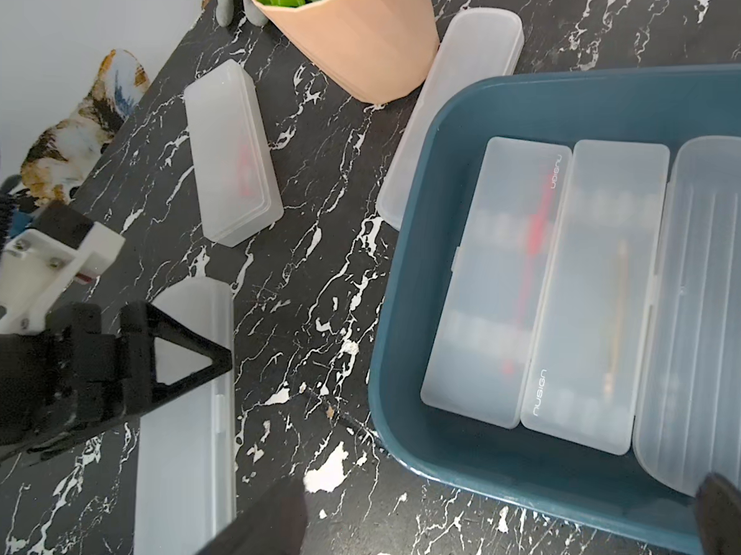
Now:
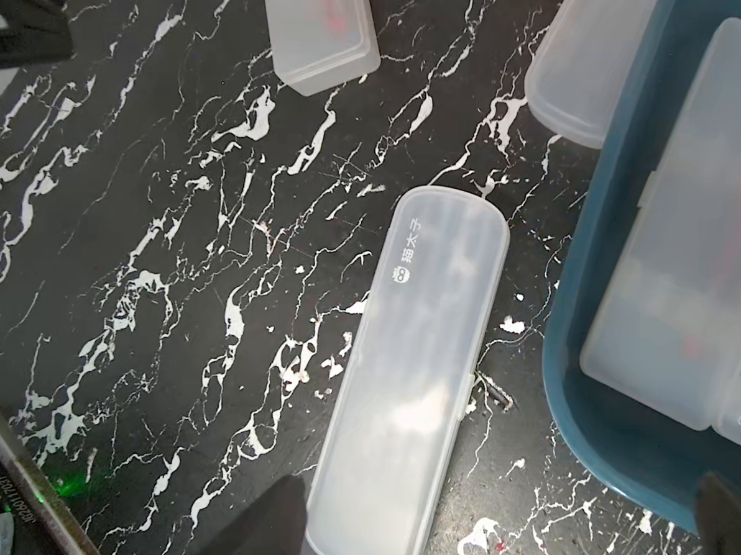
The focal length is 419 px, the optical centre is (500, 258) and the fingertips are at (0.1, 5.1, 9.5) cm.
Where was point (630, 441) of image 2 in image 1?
[468, 450]
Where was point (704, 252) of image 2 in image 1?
[502, 295]
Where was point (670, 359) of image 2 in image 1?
[486, 378]
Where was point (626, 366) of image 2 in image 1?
[455, 391]
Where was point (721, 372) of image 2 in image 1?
[523, 379]
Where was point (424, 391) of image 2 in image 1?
[327, 454]
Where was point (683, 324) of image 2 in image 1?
[495, 350]
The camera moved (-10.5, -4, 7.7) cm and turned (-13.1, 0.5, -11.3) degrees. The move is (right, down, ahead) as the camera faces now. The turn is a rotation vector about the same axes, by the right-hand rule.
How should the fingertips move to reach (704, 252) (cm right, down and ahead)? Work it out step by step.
Match in image 1: (502, 295)
Lens distortion: small
With the camera's turn undone = (502, 295) rotated by (13.1, -0.5, 11.3) degrees = (501, 199)
Parallax in x = 501 - 704 = -203 px
Pixels from centre = 501 - 500 = 1 px
Depth = (focal length * move right - pixels from centre * move ahead) / parallax = (419 * (-10.5) - 1 * 7.7) / (-203) = (-4399.5 - 7.7) / (-203) = -4407.2 / (-203) = 21.7 cm
Right of the camera = (x - centre x) * depth / focal length = (704 - 500) * 21.7 / 419 = 10.6 cm
Down from the camera = (y - centre y) * depth / focal length = (252 - 258) * 21.7 / 419 = -0.3 cm
Offset = (right, down, depth) - fingertips = (10.6, -0.3, 21.7) - (0.1, 5.1, 9.5) = (10.5, -5.4, 12.2) cm
Is that point where the fingertips would close? no
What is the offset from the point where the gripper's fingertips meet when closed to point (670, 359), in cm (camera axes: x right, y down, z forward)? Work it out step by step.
Match in image 1: (486, 378)
Lens distortion: small
With the camera's turn undone = (486, 378) rotated by (13.1, -0.5, 11.3) degrees = (470, 275)
Parallax in x = 470 - 670 = -200 px
Pixels from centre = 470 - 500 = -30 px
Depth = (focal length * move right - pixels from centre * move ahead) / parallax = (419 * (-10.5) - (-30) * 7.7) / (-200) = (-4399.5 - (-231)) / (-200) = -4168.5 / (-200) = 20.8 cm
Right of the camera: about 8.5 cm
Down from the camera: about 4.7 cm
Offset = (right, down, depth) - fingertips = (8.5, 4.7, 20.8) - (0.1, 5.1, 9.5) = (8.4, -0.4, 11.3) cm
Is that point where the fingertips would close? no
